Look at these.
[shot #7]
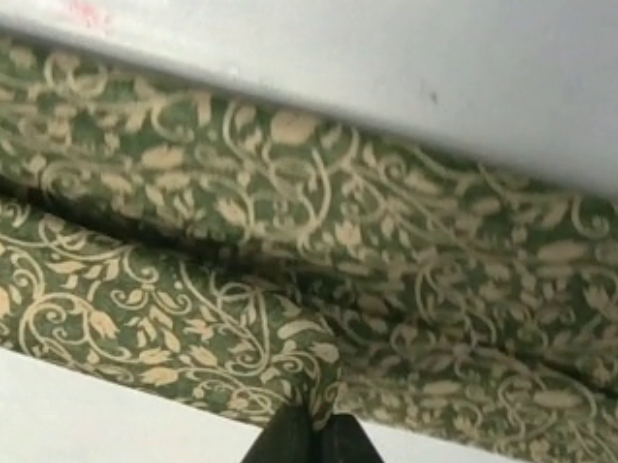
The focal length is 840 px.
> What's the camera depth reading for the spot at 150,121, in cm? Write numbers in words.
twelve centimetres
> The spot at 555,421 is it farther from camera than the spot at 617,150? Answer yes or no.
yes
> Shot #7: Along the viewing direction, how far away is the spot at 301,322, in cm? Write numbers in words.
fourteen centimetres
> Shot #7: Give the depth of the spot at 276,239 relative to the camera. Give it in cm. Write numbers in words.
thirteen centimetres
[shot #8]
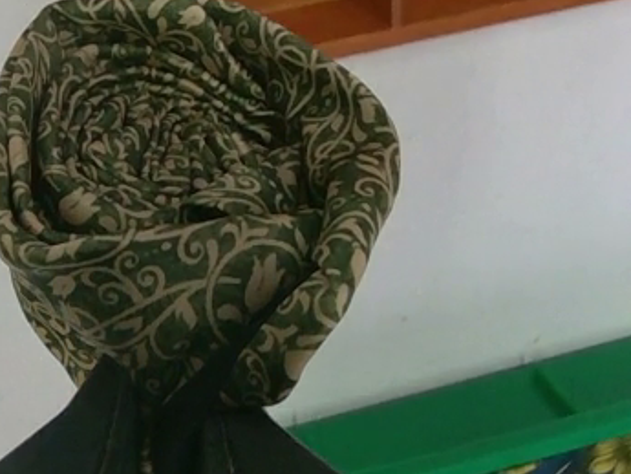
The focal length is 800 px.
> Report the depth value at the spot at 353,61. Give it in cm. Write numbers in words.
thirty-two centimetres
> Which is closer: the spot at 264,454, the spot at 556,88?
the spot at 264,454
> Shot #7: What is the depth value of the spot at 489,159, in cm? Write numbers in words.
twelve centimetres
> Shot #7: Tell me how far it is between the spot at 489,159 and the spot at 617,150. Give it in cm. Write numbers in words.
two centimetres
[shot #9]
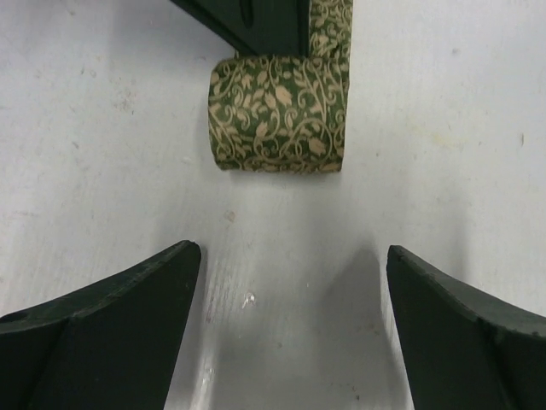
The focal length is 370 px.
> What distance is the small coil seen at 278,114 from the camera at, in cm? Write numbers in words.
thirteen centimetres
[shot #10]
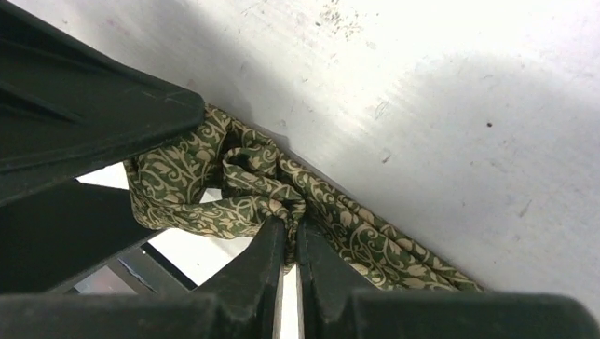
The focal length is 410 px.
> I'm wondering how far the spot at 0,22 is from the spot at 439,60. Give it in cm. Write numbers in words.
twelve centimetres
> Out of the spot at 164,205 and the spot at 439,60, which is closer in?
the spot at 439,60
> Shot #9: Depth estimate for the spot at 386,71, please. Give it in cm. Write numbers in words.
eighteen centimetres
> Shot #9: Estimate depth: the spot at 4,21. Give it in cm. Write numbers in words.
nineteen centimetres
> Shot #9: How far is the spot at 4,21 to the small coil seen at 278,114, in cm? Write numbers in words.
fifteen centimetres
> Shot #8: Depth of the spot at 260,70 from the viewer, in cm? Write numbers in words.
fourteen centimetres
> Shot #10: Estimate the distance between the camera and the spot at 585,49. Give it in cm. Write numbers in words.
eight centimetres
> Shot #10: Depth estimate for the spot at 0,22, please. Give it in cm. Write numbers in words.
eleven centimetres
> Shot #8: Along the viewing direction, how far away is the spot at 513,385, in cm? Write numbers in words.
forty-two centimetres
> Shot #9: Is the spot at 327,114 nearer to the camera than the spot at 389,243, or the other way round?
the spot at 327,114
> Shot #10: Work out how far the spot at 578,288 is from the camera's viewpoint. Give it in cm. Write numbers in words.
eleven centimetres
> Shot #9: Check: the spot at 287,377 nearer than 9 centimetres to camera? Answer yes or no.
no
